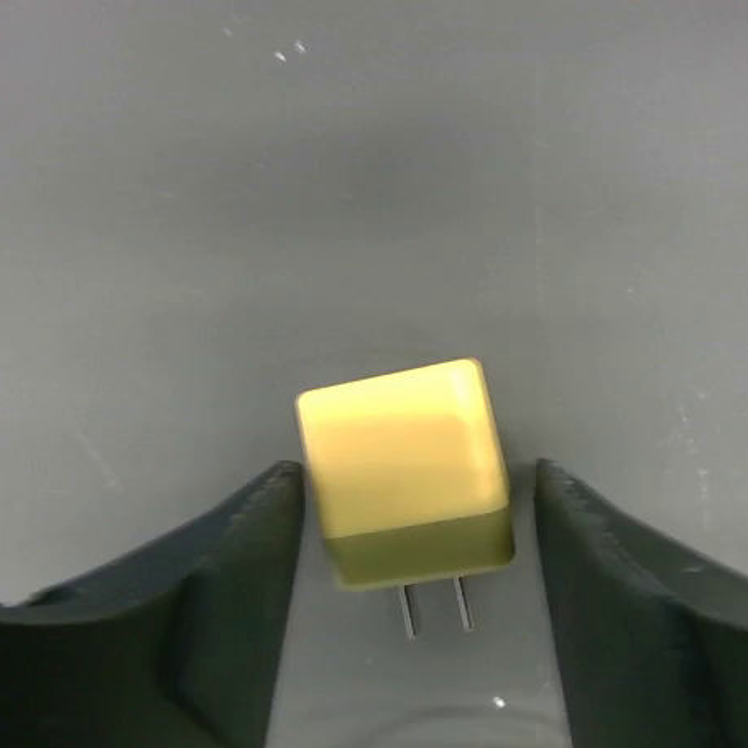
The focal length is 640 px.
* **object width the yellow charger block (inches):** 1.5
* **sensor-to-yellow charger block distance (inches):** 5.1
